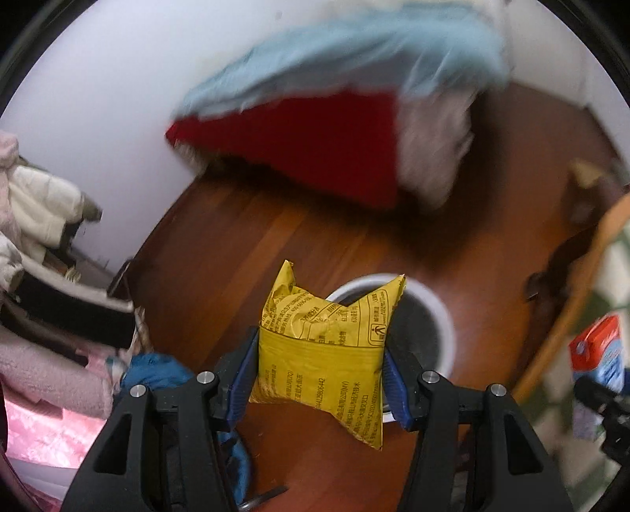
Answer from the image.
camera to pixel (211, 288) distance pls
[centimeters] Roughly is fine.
95

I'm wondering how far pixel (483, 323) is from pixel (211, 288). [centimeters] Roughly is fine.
99

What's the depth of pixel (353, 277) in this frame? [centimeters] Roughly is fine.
75

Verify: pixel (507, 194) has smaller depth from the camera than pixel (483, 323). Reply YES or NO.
NO

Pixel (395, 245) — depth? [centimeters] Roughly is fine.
76

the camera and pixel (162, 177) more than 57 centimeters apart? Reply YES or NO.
YES

